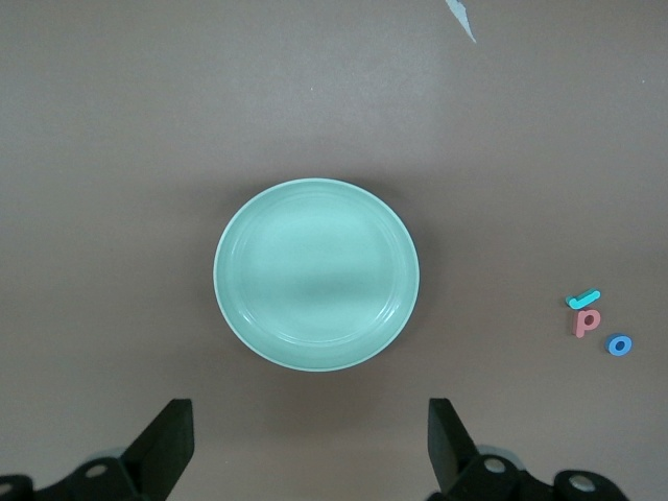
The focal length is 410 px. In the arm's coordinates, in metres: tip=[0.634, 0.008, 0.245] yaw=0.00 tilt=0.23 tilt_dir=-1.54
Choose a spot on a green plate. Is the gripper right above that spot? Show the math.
Green plate: at (316, 271)
Going straight down, the gripper lands at: (324, 239)
Offset right in the picture ≈ -0.008 m
Offset up in the picture ≈ -0.034 m
Picture right, in the arm's axes = (cos(yaw), sin(yaw)) = (cos(0.00), sin(0.00)) = (1.000, 0.000)
Picture up, in the arm's axes = (-sin(yaw), cos(yaw)) = (0.000, 1.000)
Move = offset right × picture right + offset up × picture up = -0.008 × (1.000, 0.000) + (-0.034) × (0.000, 1.000) = (-0.008, -0.034) m
Target = tip + move = (0.634, 0.008) + (-0.008, -0.034) = (0.626, -0.026) m
Length of the move = √((-0.008)² + (-0.034)²) = 0.035 m
Lined up (within 0.02 m)? 0.035 ≥ 0.02, so no
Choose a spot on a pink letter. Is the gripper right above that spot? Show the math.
Pink letter: at (588, 318)
Going straight down, the gripper lands at: (324, 239)
Offset right in the picture ≈ 0.283 m
Offset up in the picture ≈ -0.096 m
Picture right, in the arm's axes = (cos(yaw), sin(yaw)) = (cos(0.00), sin(0.00)) = (1.000, 0.000)
Picture up, in the arm's axes = (-sin(yaw), cos(yaw)) = (0.000, 1.000)
Move = offset right × picture right + offset up × picture up = 0.283 × (1.000, 0.000) + (-0.096) × (0.000, 1.000) = (0.283, -0.096) m
Target = tip + move = (0.634, 0.008) + (0.283, -0.096) = (0.917, -0.088) m
Length of the move = √(0.283² + (-0.096)²) = 0.299 m
Lined up (within 0.02 m)? 0.299 ≥ 0.02, so no
